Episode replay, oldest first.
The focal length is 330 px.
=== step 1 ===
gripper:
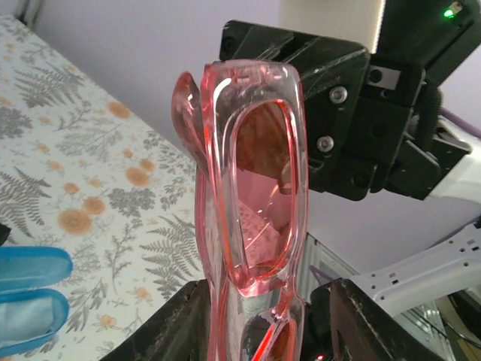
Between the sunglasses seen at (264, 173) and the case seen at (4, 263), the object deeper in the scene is the case.
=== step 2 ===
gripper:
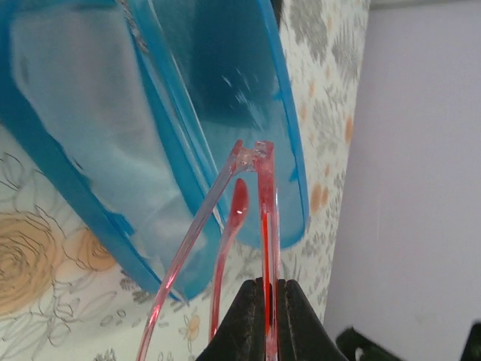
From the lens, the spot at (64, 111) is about 5.3 in away.
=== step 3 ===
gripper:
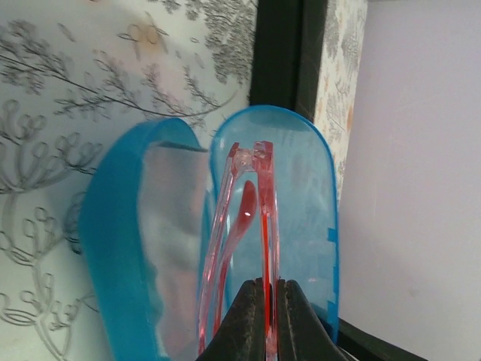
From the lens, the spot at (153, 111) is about 5.4 in away.
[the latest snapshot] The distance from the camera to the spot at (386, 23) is 24.3 in.
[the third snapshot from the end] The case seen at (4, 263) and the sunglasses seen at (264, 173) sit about 12.6 in from each other.
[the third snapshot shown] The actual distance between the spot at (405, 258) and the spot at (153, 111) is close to 23.1 in.
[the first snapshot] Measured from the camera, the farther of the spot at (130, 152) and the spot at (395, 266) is the spot at (130, 152).
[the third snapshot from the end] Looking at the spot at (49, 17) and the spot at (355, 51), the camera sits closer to the spot at (355, 51).
